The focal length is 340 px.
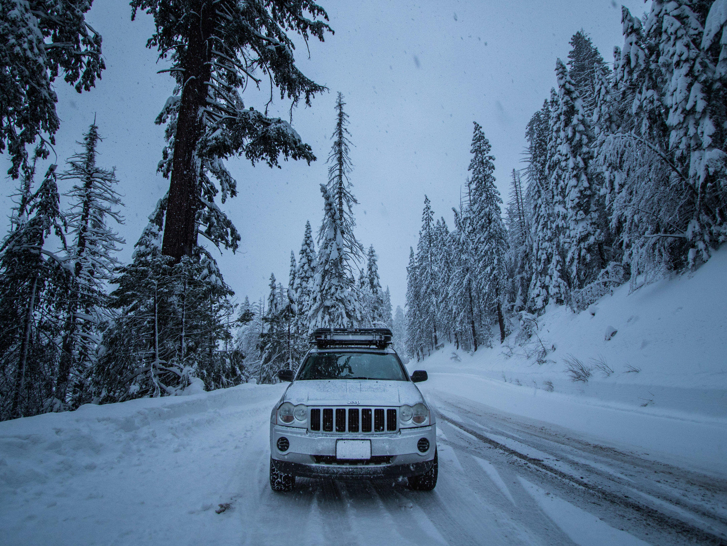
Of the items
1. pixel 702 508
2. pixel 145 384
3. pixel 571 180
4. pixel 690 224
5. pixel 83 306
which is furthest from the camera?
pixel 571 180

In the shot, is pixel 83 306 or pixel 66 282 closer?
pixel 66 282

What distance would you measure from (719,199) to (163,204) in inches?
590

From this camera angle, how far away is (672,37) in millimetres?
9352

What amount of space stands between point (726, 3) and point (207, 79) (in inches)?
473

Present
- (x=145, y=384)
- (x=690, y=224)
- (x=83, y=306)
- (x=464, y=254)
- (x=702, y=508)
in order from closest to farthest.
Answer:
(x=702, y=508)
(x=145, y=384)
(x=690, y=224)
(x=83, y=306)
(x=464, y=254)

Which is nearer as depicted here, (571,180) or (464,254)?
(571,180)

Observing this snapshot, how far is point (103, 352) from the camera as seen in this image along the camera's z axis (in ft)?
23.3

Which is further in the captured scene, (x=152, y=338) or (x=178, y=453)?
(x=152, y=338)

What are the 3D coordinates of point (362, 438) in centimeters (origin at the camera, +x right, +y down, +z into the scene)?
(-1, 158, 324)

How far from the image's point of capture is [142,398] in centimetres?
592

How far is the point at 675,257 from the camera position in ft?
33.1

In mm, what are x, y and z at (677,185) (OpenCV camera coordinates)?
(8696, -2433, 9738)

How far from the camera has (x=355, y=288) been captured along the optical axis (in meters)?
18.6

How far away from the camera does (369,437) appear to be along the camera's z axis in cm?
325

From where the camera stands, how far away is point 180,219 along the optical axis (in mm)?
7520

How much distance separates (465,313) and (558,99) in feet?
57.7

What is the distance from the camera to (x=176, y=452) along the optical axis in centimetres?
458

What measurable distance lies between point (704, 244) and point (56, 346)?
17599mm

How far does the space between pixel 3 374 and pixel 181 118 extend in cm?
815

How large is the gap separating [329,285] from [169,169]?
31.6ft

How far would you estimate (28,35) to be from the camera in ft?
15.7

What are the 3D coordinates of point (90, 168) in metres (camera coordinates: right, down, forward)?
(-11.17, -4.26, 13.55)
